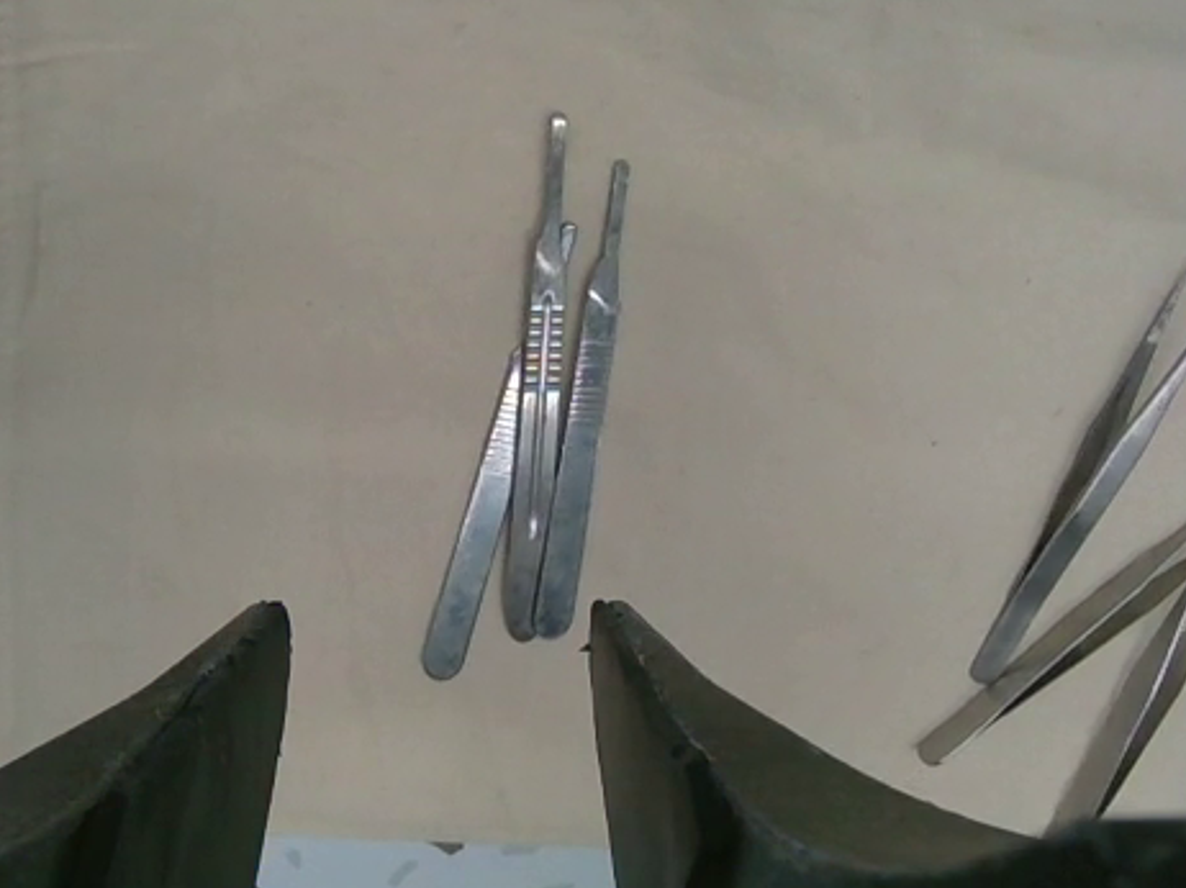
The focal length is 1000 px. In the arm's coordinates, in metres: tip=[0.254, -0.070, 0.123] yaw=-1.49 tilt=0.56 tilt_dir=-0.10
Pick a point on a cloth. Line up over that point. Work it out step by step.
Cloth: at (933, 80)
Going straight down, the gripper lands at: (411, 420)
Offset right in the picture ≈ 0.128 m
Offset up in the picture ≈ 0.083 m
Picture right, in the arm's axes = (cos(yaw), sin(yaw)) = (cos(-1.49), sin(-1.49)) = (0.081, -0.997)
Picture up, in the arm's axes = (-sin(yaw), cos(yaw)) = (0.997, 0.081)
Move = offset right × picture right + offset up × picture up = 0.128 × (0.081, -0.997) + 0.083 × (0.997, 0.081) = (0.093, -0.121) m
New position = tip + move = (0.254, -0.070) + (0.093, -0.121) = (0.347, -0.191) m
Length of the move = √(0.093² + (-0.121)²) = 0.153 m
Lined up to begin with (within 0.02 m)? 0.153 ≥ 0.02, so no
